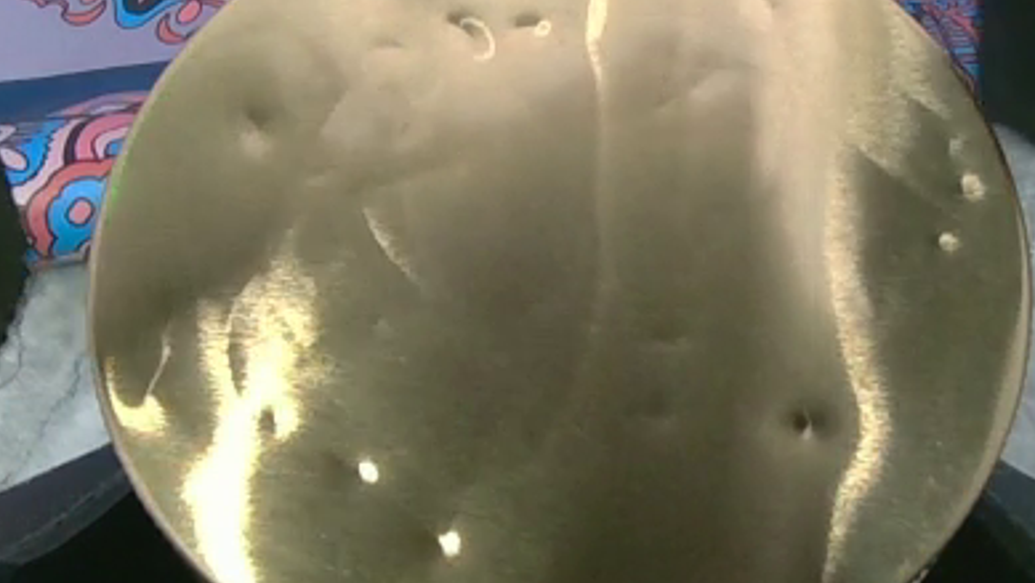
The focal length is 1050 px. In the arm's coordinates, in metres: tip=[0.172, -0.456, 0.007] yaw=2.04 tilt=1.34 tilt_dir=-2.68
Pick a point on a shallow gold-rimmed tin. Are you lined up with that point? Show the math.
Shallow gold-rimmed tin: at (560, 272)
Spot straight below the gripper: (577, 402)
Offset right in the image ≈ 0.000 m
Offset up in the image ≈ -0.011 m, after correcting for the viewing angle (in raw pixels, the point is above the landing spot)
Image right, in the arm's axes = (cos(yaw), sin(yaw)) = (cos(2.04), sin(2.04)) = (-0.452, 0.892)
Image up, in the arm's axes = (-sin(yaw), cos(yaw)) = (-0.892, -0.452)
Move = offset right × image right + offset up × image up = 0.000 × (-0.452, 0.892) + (-0.011) × (-0.892, -0.452) = (0.010, 0.005) m
New position = tip + move = (0.172, -0.456) + (0.010, 0.005) = (0.182, -0.451) m
Distance to move = √(0.010² + 0.005²) = 0.011 m
Lined up (within 0.02 m)? 0.011 < 0.02, so yes
